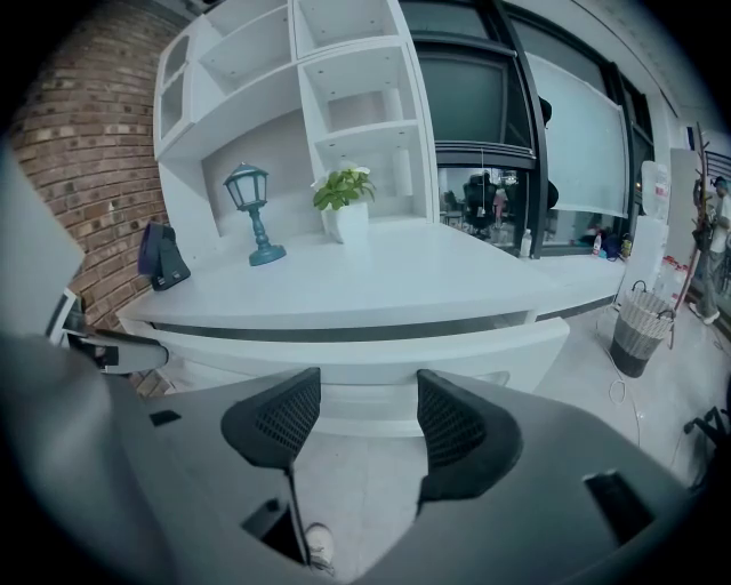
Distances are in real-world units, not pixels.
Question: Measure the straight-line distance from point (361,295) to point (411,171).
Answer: 21.7 in

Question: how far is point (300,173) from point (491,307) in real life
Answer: 32.7 in

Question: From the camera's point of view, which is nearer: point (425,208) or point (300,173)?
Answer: Point (425,208)

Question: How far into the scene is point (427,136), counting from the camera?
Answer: 12.4 in

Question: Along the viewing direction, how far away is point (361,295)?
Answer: 5.2 in

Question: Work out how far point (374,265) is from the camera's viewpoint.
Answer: 7.3 in

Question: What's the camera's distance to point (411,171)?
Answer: 19.6 in

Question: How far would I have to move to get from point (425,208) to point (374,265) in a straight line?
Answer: 12.2 in

